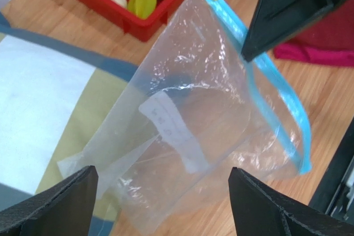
Operator: How far ahead of your fingertips is the soft pillow at column 9, row 109, counting only the way the gripper faces in cm?
Robot: About 17.6 cm along the axis.
Operator: Test item: indicate whether the soft pillow at column 9, row 109 is located left or right of the gripper.
Robot: Left, no doubt.
